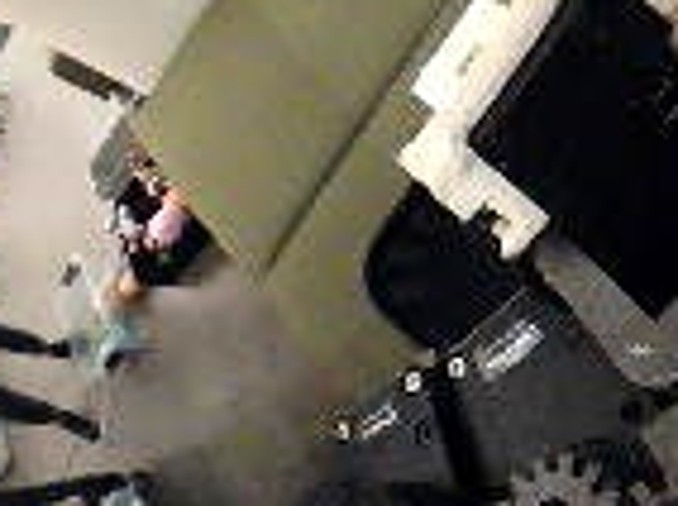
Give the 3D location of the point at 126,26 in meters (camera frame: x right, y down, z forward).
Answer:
(-0.646, -0.657, 0.833)

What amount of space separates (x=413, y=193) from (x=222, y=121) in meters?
0.488

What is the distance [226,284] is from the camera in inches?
48.09

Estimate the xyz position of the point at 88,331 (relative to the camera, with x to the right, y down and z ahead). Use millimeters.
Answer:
(-1078, 399, 1392)

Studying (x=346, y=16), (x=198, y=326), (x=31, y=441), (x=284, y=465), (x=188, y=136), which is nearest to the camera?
(x=346, y=16)

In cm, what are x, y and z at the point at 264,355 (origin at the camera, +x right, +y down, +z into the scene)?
(-22.5, 32.8, 113.0)

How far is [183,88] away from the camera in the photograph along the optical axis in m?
0.720

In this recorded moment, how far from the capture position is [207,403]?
1.220m

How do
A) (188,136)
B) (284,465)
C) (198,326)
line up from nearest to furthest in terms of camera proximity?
(188,136) < (284,465) < (198,326)

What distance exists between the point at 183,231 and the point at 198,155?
0.641 m

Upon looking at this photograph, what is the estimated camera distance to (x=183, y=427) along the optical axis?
49.67 inches

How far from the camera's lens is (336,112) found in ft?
1.709

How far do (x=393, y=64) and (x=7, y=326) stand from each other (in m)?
1.987

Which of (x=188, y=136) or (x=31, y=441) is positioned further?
(x=31, y=441)

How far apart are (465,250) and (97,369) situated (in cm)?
149.7

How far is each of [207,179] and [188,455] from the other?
1.134 meters

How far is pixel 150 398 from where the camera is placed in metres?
1.359

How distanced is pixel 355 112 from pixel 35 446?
9.954ft

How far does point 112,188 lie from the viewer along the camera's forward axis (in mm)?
1365

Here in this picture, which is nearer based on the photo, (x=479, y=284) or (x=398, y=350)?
(x=479, y=284)

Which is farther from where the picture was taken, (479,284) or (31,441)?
(31,441)

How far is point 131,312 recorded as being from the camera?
4.769ft

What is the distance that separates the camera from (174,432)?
4.205ft
